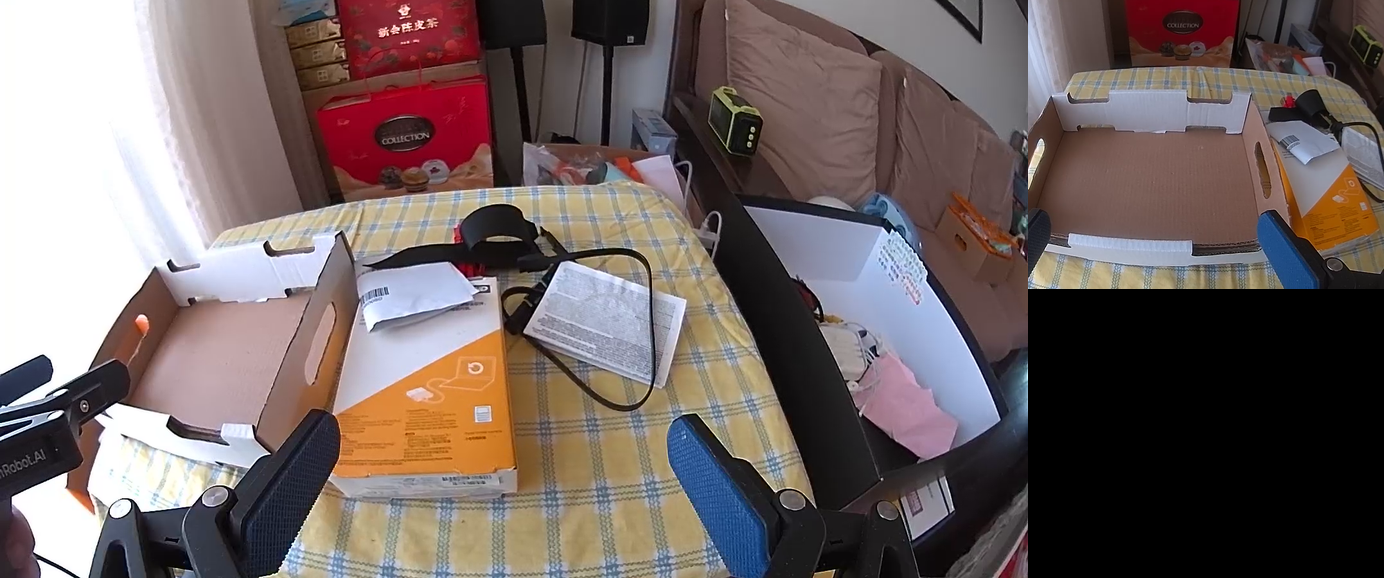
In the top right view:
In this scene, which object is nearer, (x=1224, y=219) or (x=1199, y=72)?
(x=1224, y=219)

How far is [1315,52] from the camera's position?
0.937 meters

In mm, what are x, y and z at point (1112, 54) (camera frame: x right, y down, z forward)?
(-298, -300, 734)

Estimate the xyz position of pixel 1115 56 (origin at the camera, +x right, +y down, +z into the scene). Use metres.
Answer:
(-0.300, -0.302, 0.762)

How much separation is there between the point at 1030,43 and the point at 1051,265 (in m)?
0.374

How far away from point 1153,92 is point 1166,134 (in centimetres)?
6.1

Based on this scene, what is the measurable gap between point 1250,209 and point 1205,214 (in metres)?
0.050

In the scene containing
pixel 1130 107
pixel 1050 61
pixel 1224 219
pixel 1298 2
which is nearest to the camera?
pixel 1224 219

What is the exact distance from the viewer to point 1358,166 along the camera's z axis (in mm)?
309

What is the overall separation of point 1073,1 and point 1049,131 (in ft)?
1.043

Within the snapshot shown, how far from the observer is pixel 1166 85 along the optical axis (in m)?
0.390

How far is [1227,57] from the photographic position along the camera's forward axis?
0.768 m

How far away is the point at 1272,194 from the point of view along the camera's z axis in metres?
0.229

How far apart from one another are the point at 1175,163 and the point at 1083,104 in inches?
5.26

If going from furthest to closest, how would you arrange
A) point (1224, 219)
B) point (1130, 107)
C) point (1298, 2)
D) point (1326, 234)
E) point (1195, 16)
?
point (1298, 2) > point (1195, 16) > point (1130, 107) > point (1224, 219) > point (1326, 234)

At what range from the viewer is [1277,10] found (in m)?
1.022

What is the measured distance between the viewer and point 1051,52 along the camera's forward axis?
35.6 cm

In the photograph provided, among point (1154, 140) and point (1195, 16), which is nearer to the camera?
point (1154, 140)

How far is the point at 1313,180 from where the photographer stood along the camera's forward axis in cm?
24.8

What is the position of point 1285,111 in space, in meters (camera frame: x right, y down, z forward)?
(0.115, -0.047, 0.342)

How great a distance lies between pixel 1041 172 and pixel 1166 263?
180mm

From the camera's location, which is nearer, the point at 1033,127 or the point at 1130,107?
the point at 1033,127

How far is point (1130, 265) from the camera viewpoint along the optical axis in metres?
0.202
